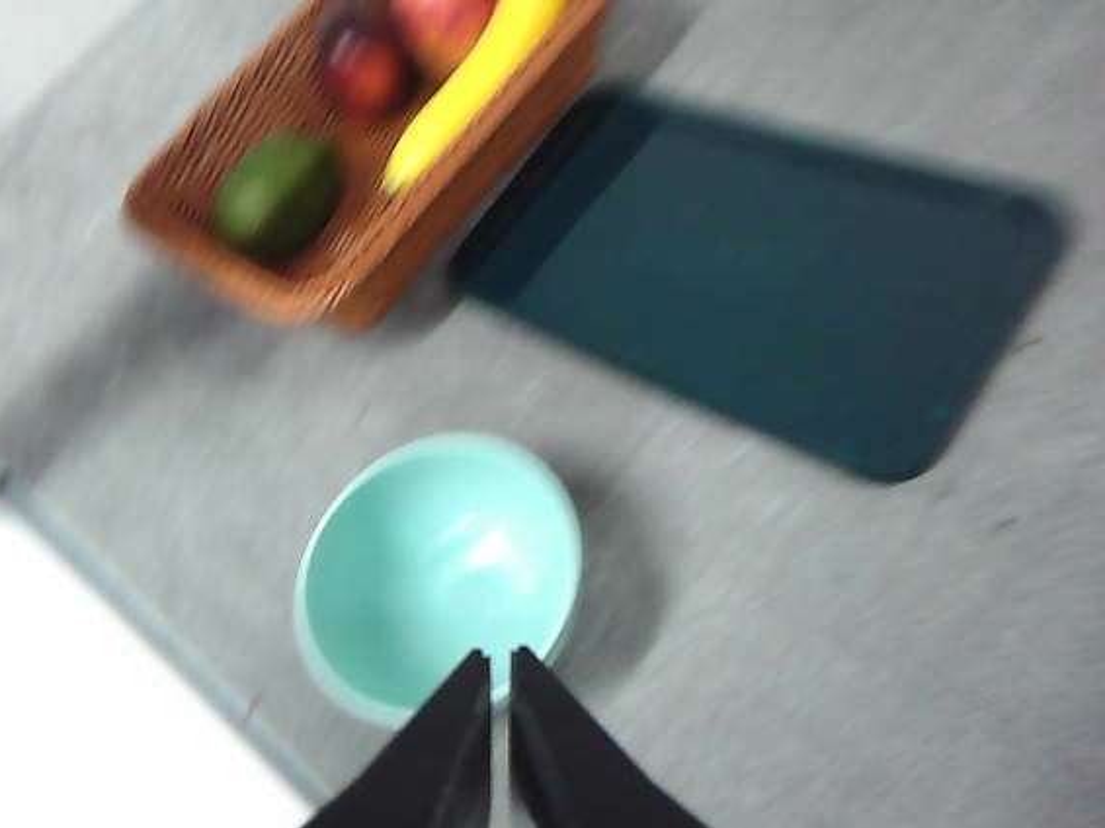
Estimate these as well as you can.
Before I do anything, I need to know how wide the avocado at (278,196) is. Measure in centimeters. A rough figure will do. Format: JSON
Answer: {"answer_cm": 8}
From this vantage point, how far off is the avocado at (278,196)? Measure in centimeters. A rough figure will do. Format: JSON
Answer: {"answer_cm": 51}
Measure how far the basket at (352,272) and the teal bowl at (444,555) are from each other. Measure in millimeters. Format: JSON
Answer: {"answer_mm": 147}
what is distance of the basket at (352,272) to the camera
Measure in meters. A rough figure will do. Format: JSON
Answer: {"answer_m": 0.43}
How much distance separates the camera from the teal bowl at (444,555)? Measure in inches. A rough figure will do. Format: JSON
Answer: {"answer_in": 16}
